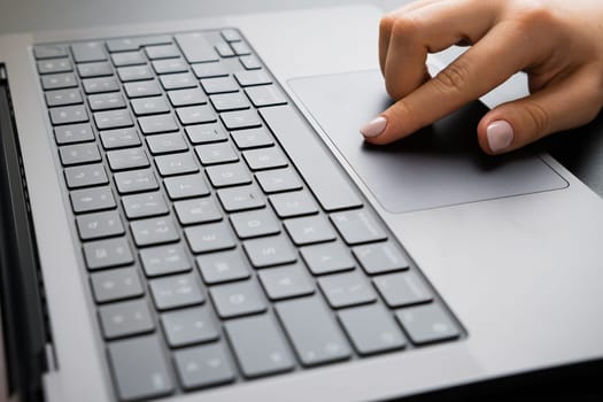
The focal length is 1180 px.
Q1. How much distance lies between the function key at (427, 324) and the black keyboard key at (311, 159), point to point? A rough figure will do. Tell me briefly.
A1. The distance is about 12 cm.

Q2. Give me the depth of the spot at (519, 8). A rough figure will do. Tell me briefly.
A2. Maybe 57 cm.

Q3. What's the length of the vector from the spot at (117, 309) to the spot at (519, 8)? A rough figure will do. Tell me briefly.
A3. 26 cm

